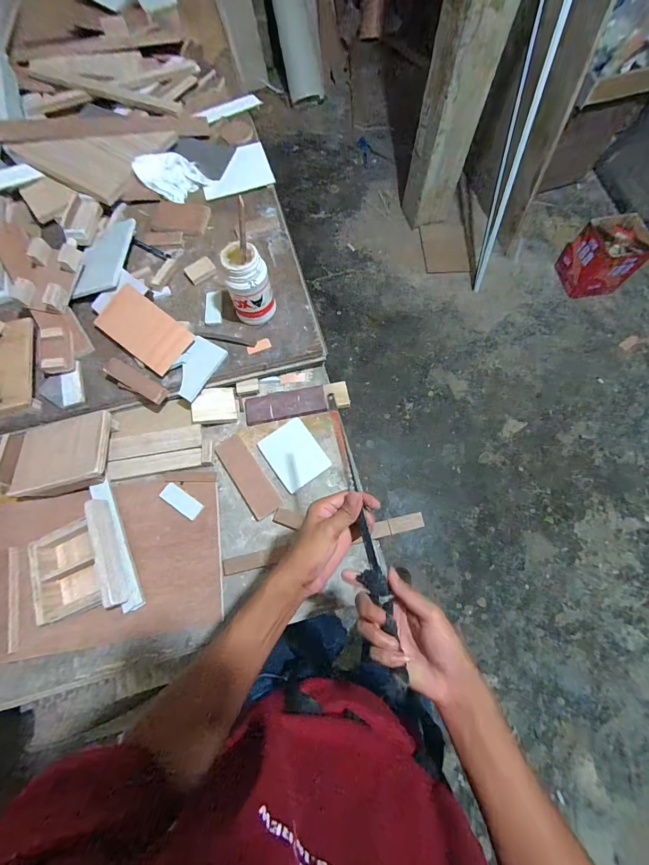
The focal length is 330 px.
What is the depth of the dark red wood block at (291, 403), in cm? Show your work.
Opposite edges: (245, 413), (326, 397)
True size ≈ 16.3 cm
Size in pixels = √((326 - 245)² + (413 - 397)²) = 83 px
Distance from the camera = focal length × true size / size in pixels = 330 × 16.3 / 83 = 64.8 cm
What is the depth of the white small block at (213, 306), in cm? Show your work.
Opposite edges: (213, 291), (214, 325)
True size ≈ 6.8 cm
Size in pixels = √((214 - 213)² + (325 - 291)²) = 34 px
Distance from the camera = focal length × true size / size in pixels = 330 × 6.8 / 34 = 66.0 cm
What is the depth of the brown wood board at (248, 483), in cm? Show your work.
Opposite edges: (225, 439), (271, 514)
True size ≈ 16.2 cm
Size in pixels = √((271 - 225)² + (514 - 439)²) = 88 px
Distance from the camera = focal length × true size / size in pixels = 330 × 16.2 / 88 = 60.8 cm
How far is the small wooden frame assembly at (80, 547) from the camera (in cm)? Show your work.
Opposite edges: (93, 485), (129, 613)
True size ≈ 21.5 cm
Size in pixels = √((129 - 93)² + (613 - 485)²) = 133 px
Distance from the camera = focal length × true size / size in pixels = 330 × 21.5 / 133 = 53.3 cm
